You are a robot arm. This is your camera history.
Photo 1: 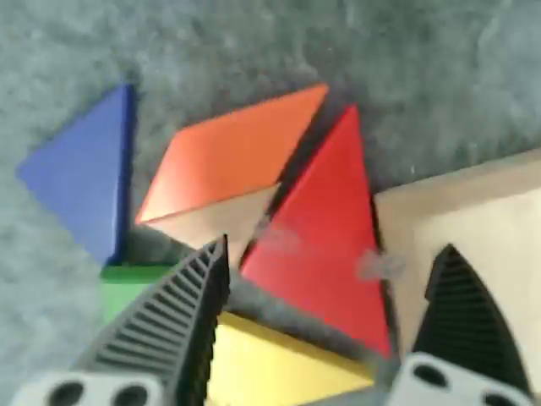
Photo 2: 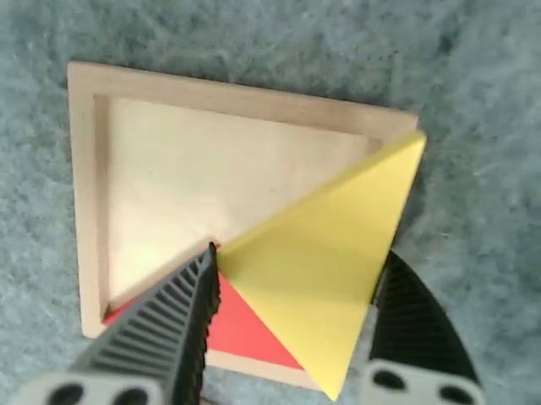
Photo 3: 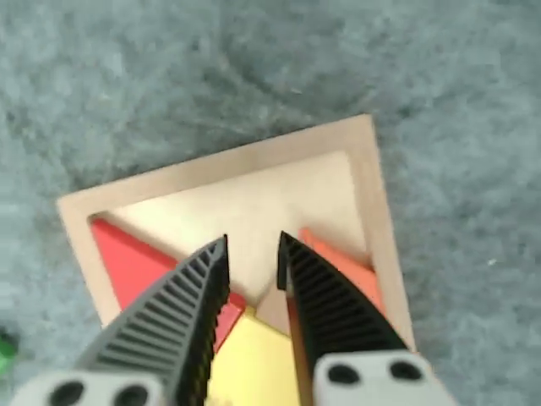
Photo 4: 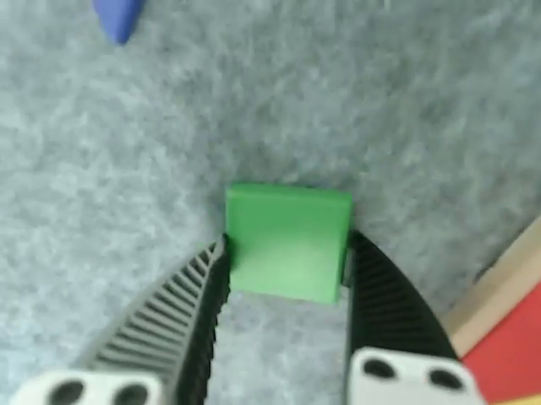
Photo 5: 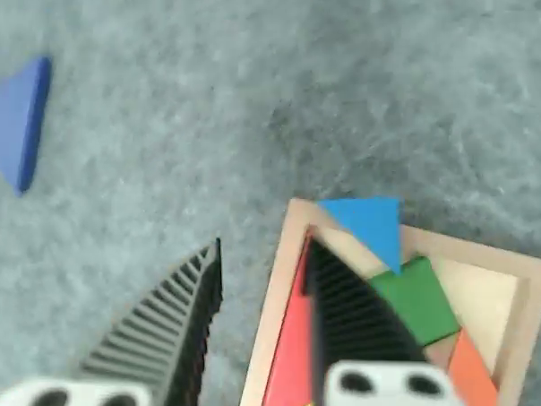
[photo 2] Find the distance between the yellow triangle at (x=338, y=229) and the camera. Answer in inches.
4.5 inches

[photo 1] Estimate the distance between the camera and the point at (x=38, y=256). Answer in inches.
5.6 inches

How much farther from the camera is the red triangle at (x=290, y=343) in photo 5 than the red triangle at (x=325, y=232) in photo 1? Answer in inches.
2.4 inches

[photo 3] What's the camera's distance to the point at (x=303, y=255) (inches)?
4.6 inches

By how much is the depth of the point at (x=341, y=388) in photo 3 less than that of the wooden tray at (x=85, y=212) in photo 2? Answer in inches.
3.6 inches

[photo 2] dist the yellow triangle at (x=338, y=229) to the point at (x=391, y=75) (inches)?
2.3 inches

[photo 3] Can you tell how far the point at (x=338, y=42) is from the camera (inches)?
5.7 inches

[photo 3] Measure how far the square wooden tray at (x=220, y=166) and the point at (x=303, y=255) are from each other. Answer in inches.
2.1 inches

